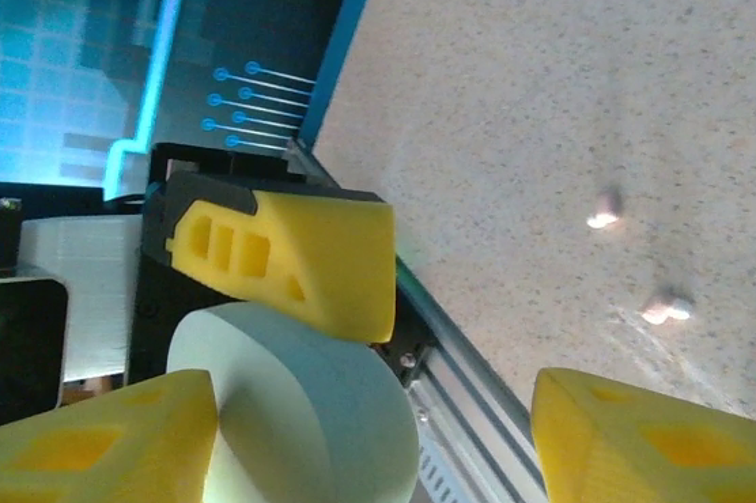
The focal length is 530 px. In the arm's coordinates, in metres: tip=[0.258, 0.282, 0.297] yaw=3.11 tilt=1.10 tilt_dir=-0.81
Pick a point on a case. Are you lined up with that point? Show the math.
Case: pixel (302, 416)
Spot straight below the gripper: (373, 394)
Error right in the image ≈ -0.001 m
Error up in the image ≈ -0.002 m
Image right, in the arm's axes = (cos(yaw), sin(yaw)) = (cos(3.11), sin(3.11)) = (-1.000, 0.032)
Image up, in the arm's axes = (-sin(yaw), cos(yaw)) = (-0.032, -1.000)
Move = error right * image right + error up * image up = -0.001 * (-1.000, 0.032) + (-0.002) * (-0.032, -1.000) = (0.001, 0.002) m
New position = tip + move = (0.258, 0.282) + (0.001, 0.002) = (0.259, 0.284) m
Length of the move = sqrt(0.001^2 + 0.002^2) = 0.002 m
Lined up (within 0.02 m)? 0.002 < 0.02, so yes
